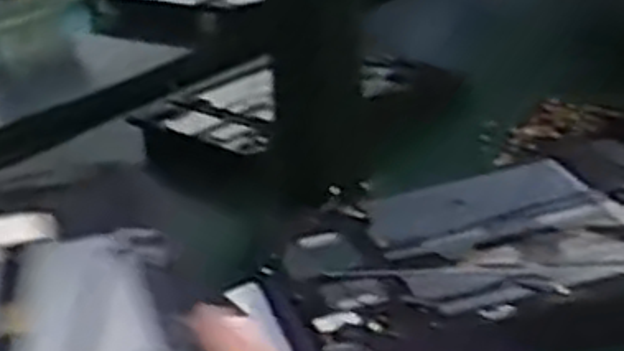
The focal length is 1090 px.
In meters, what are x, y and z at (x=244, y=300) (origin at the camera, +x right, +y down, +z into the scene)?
(-0.040, 0.073, 0.640)

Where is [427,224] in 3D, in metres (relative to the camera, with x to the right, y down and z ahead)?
(0.066, 0.029, 0.645)

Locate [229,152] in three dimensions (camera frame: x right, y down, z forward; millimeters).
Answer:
(-63, -18, 830)

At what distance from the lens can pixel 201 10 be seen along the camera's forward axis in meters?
1.239

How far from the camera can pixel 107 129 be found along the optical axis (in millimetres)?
897

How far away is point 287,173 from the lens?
2.601 ft

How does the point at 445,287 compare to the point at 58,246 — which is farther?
the point at 445,287

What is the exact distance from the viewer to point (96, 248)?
1.174 ft

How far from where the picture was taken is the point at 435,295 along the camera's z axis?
58.1cm

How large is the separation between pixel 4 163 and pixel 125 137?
13.0 centimetres

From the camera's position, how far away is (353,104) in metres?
0.888

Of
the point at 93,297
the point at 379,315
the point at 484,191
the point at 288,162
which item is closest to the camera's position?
the point at 93,297

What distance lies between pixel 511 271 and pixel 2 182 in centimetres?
50.2

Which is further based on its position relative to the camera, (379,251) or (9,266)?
(379,251)

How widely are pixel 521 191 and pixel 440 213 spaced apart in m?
0.053

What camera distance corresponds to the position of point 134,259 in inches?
13.77

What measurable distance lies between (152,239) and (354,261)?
26.7 centimetres

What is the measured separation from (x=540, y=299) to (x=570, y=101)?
0.328 metres

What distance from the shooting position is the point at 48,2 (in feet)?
4.636

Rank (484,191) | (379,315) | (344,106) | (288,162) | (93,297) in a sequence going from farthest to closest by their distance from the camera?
(344,106), (288,162), (484,191), (379,315), (93,297)

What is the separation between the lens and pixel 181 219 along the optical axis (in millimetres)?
876

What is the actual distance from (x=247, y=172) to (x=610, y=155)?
0.834 ft

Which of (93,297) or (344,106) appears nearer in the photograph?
(93,297)
